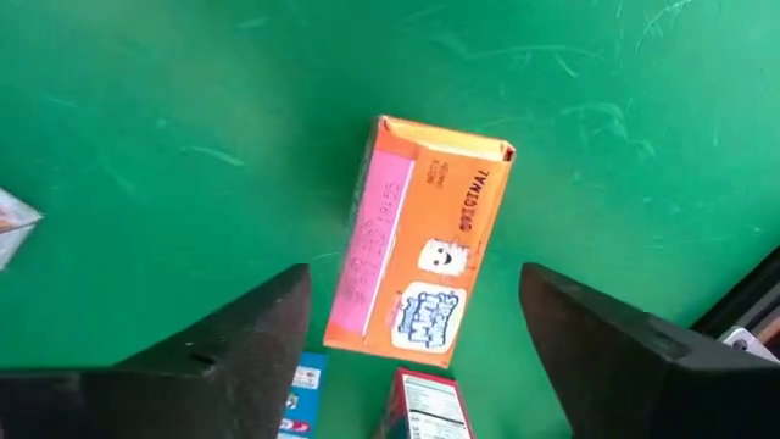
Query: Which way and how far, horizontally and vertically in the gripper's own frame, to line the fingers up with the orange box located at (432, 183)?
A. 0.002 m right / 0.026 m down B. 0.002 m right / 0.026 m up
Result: B
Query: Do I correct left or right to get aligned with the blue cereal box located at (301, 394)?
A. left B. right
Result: A
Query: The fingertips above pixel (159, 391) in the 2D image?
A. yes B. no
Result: A
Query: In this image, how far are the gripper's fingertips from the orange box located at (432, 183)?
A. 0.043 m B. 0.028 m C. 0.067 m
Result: B
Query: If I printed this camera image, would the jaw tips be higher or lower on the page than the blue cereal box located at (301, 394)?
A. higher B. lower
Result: A
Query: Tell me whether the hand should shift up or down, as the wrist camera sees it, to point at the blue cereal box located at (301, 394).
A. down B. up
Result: A
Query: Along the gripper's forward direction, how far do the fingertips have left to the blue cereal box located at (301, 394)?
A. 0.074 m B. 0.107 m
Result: A
